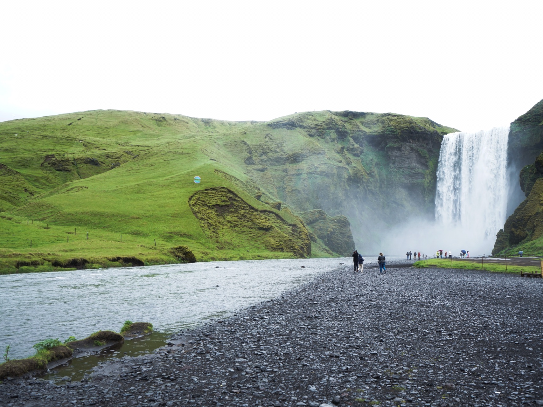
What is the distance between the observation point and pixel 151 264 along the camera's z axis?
61.6m

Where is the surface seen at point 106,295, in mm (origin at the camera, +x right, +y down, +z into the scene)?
(-12684, 7061, 27809)

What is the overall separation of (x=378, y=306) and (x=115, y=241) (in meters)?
61.2

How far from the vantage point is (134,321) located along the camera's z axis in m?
19.0

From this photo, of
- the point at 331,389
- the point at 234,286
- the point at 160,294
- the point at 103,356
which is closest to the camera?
the point at 331,389

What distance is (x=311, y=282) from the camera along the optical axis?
123ft

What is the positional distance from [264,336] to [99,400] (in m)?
7.47

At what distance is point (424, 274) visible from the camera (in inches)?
1716

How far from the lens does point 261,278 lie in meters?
43.2

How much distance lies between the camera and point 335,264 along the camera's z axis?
2953 inches

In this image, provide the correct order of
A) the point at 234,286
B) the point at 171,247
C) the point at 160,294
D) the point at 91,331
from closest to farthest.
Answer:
1. the point at 91,331
2. the point at 160,294
3. the point at 234,286
4. the point at 171,247

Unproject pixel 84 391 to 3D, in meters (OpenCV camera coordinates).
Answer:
(-5.07, 5.11, 9.82)

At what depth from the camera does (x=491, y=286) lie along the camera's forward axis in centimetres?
2994

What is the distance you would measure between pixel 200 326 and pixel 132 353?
4.54 m

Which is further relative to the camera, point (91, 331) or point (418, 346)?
point (91, 331)

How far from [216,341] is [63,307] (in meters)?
13.1

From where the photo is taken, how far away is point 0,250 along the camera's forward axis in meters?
47.7

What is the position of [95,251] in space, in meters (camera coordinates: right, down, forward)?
(-28.94, 7.98, 59.68)

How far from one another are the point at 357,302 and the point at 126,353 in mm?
14785

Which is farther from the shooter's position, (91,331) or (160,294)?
(160,294)

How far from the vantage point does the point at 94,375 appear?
11.1 meters

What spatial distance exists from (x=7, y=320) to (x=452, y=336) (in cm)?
2128

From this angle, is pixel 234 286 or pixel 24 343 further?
pixel 234 286
